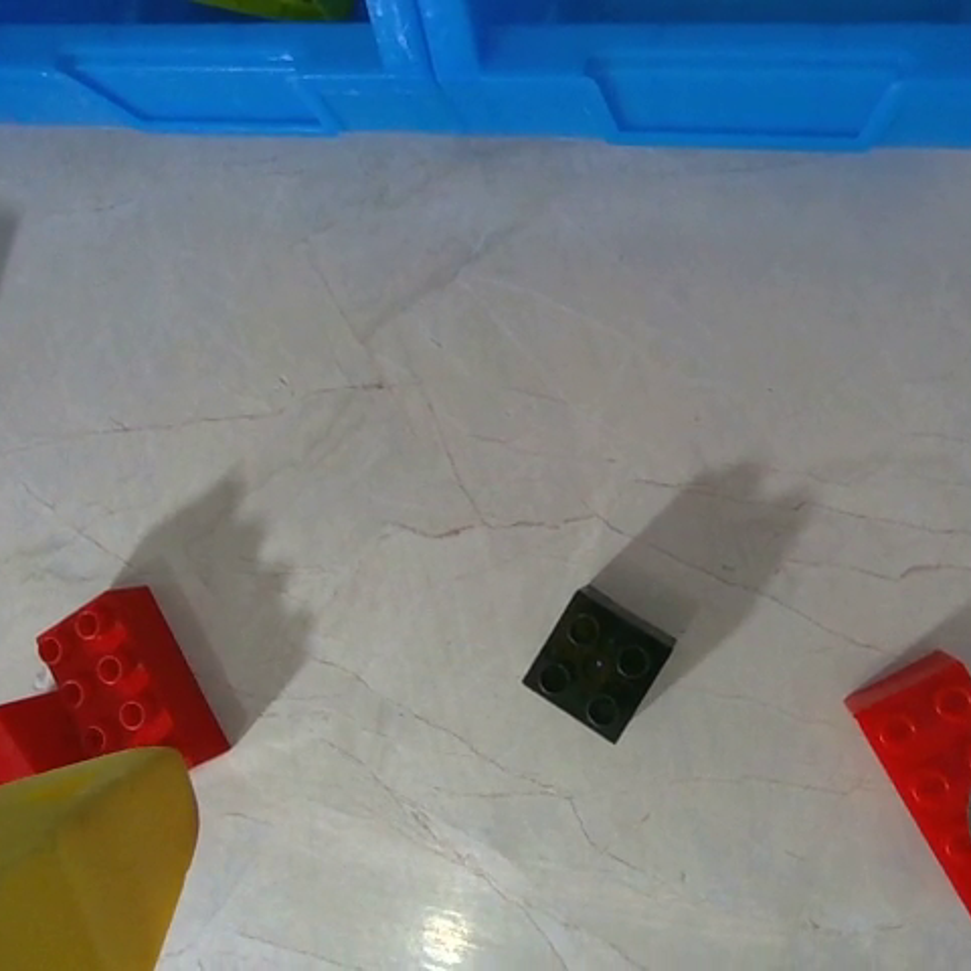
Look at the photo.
1. What does the small black cube brick @ <601, 658> measure across?
About 3.1 centimeters.
2. Depth reading at the studs-up brick @ <128, 688>?
It's roughly 25.0 centimeters from the lens.
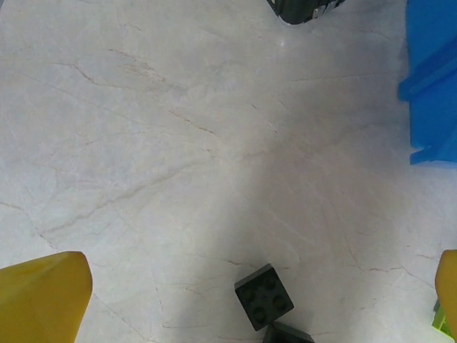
3. What does the tiny black cube brick @ <263, 297> measure across?
About 3.1 centimeters.
4. Depth reading at the tiny black cube brick @ <263, 297>?
It's roughly 24.0 centimeters from the lens.
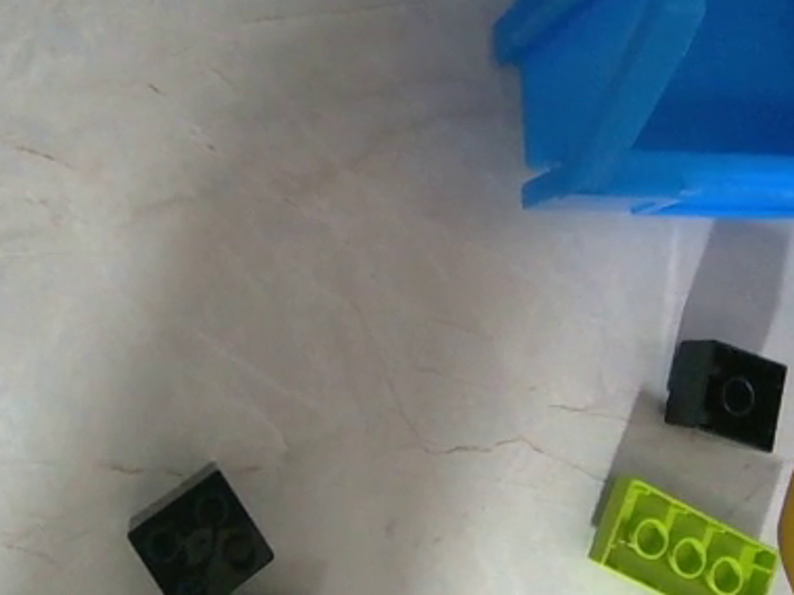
5. Depth reading at the tiny black cube brick @ <199, 543>?
It's roughly 23.9 centimeters from the lens.
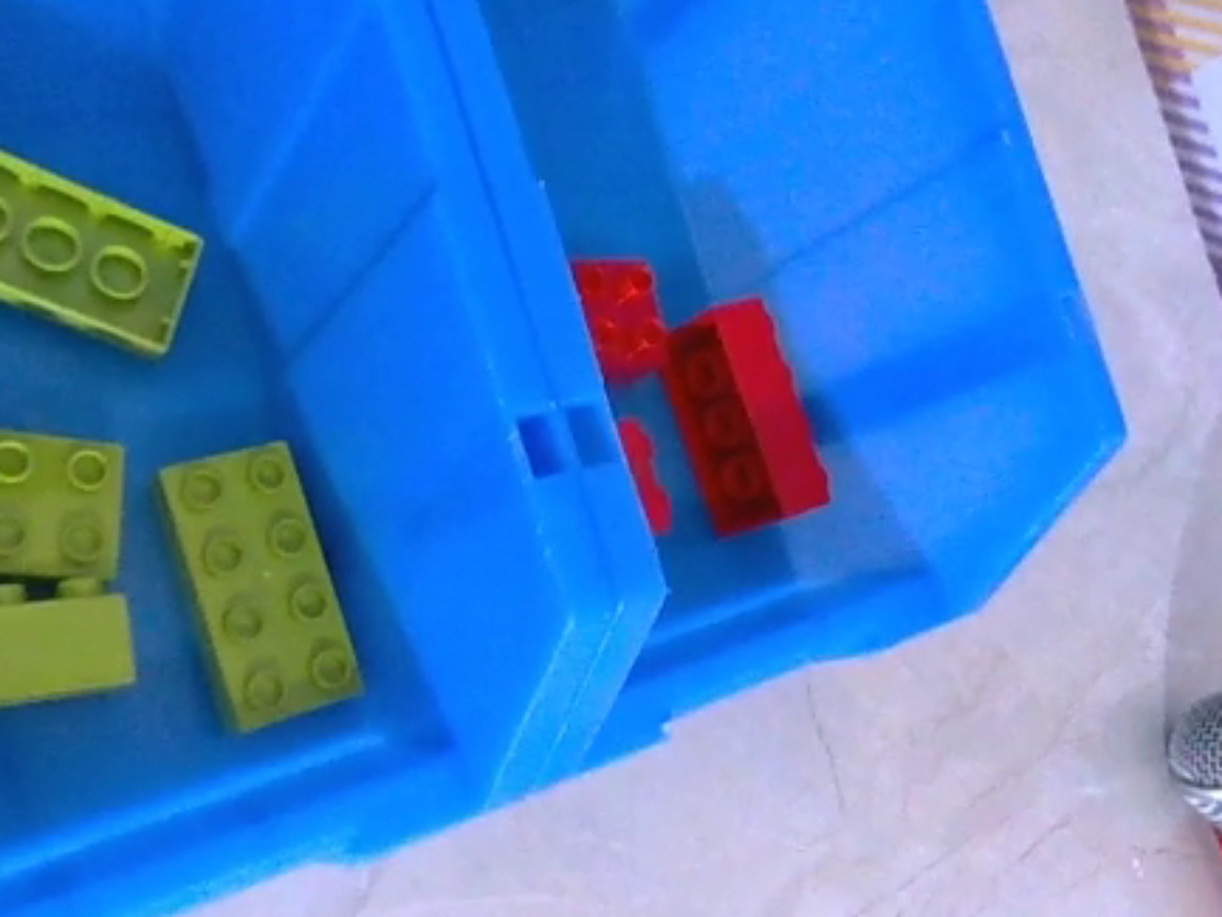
6. Depth reading at the red lego @ <737, 410>?
It's roughly 32.0 centimeters from the lens.
